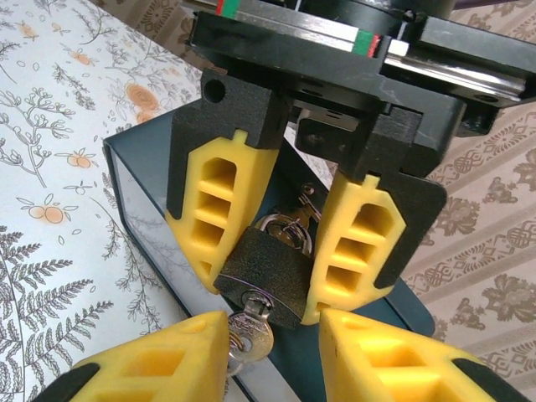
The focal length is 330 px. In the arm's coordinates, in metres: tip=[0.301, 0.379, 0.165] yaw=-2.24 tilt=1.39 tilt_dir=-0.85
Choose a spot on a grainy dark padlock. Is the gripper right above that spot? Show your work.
Grainy dark padlock: pixel (266, 270)
Where the gripper would land: below the image
Error right in the image ≈ 0.000 m
Error up in the image ≈ 0.022 m
Image right, in the arm's axes = (cos(yaw), sin(yaw)) = (cos(-2.24), sin(-2.24)) = (-0.620, -0.784)
Image up, in the arm's axes = (-sin(yaw), cos(yaw)) = (0.784, -0.620)
Move = error right * image right + error up * image up = 0.000 * (-0.620, -0.784) + 0.022 * (0.784, -0.620) = (0.017, -0.014) m
Goal = tip + move = (0.301, 0.379) + (0.017, -0.014) = (0.318, 0.365) m
Length of the move = sqrt(0.017^2 + (-0.014)^2) = 0.022 m
Lined up (within 0.02 m)? 0.022 >= 0.02, so no
